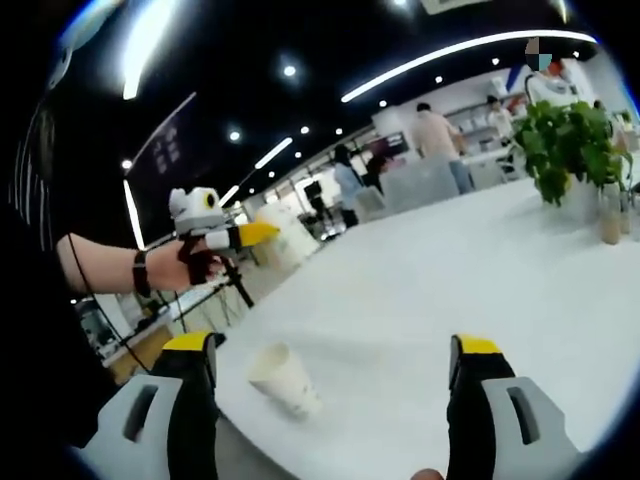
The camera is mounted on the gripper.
I'd like the distance from the camera to the spot at column 255, row 296. I need it in m. Round it.
3.6m

Say how much deeper the spot at column 252, row 183 sits than the spot at column 451, row 173. I need it in m. Round it.
4.2m

Let me know whether the spot at column 404, row 93 is farther from the camera than 2m.
yes

For this image, determine the depth of the spot at column 396, row 281. I need it in m. Round it.
0.5m

Tell me how far it is between the spot at column 404, row 93 and the spot at column 396, row 281. I need it in m. Round it.
5.3m

Distance of the spot at column 470, row 115 from the lens in m? Round it.
3.3m

